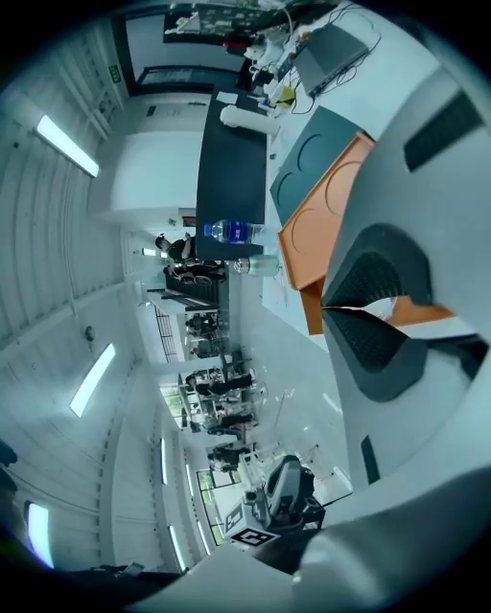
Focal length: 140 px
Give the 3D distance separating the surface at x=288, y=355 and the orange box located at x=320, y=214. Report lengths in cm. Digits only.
182
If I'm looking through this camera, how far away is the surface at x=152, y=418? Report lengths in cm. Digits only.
278
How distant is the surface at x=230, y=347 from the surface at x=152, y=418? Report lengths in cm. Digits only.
293
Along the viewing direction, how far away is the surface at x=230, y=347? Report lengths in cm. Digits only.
389
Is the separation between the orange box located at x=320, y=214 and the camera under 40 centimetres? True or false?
True.
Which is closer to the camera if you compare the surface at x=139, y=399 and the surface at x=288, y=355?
surface at x=288, y=355
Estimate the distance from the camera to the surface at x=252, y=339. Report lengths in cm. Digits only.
298
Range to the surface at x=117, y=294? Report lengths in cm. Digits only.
247
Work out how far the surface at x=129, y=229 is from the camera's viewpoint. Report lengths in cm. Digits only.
250
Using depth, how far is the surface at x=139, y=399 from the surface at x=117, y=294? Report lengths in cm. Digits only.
243
